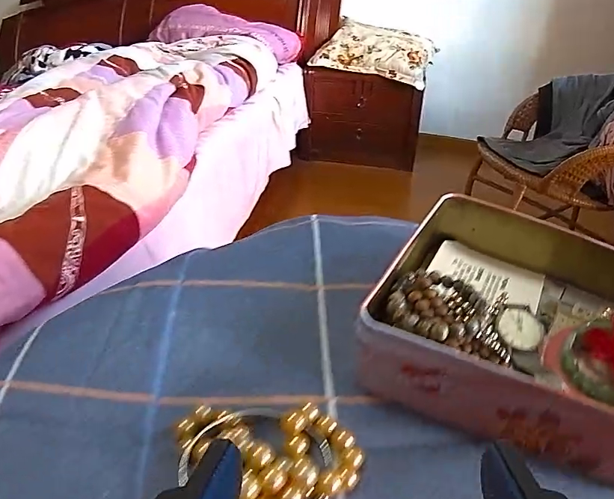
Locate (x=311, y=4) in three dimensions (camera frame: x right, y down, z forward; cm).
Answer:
(-1.0, -115.0, 194.0)

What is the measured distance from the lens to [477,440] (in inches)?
7.94

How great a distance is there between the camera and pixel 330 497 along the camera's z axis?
17.7cm

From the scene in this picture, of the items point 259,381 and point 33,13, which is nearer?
point 259,381

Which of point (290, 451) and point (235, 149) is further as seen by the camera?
point (235, 149)

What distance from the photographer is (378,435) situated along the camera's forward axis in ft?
0.679

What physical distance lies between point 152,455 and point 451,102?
2416 millimetres

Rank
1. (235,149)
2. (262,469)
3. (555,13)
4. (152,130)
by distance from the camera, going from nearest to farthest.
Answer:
(262,469)
(152,130)
(235,149)
(555,13)

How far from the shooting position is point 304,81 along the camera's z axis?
6.509 feet

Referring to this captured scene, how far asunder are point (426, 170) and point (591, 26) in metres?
1.252

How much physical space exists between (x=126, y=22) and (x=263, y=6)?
2.416 ft

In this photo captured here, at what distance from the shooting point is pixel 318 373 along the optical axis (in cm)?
24.3

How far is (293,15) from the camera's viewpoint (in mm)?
1966

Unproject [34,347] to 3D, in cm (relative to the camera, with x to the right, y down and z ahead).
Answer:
(-16.5, 5.1, 23.7)

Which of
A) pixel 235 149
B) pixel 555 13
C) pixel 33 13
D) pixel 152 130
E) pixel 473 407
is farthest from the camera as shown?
pixel 33 13

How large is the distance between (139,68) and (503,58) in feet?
5.701

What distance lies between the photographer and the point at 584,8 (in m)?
1.859

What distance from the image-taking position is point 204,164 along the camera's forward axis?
38.40 inches

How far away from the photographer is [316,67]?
6.369 ft

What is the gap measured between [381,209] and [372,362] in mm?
1600

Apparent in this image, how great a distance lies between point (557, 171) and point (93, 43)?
2.058m

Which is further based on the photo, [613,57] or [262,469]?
[613,57]

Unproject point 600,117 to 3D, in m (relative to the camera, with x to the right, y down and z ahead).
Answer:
(0.826, -0.422, 1.105)
